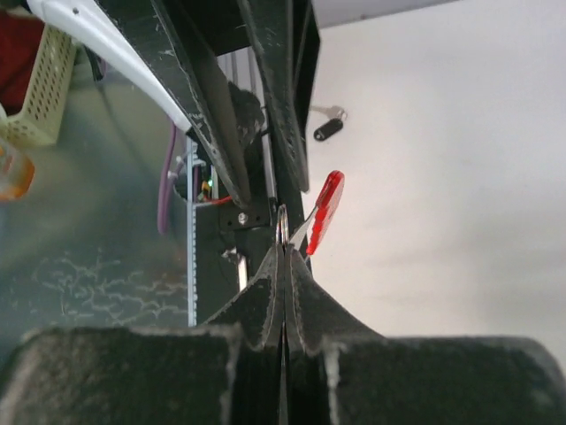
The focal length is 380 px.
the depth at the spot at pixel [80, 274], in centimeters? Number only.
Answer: 54.0
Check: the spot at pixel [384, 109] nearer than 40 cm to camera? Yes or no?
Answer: No
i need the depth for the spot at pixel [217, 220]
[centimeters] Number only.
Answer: 53.5
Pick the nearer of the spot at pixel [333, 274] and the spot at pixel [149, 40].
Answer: spot at pixel [149, 40]
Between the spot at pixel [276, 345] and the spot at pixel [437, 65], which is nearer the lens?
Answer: spot at pixel [276, 345]
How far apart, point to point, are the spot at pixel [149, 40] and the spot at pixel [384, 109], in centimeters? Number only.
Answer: 49.0
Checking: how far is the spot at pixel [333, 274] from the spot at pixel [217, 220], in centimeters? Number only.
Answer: 17.7
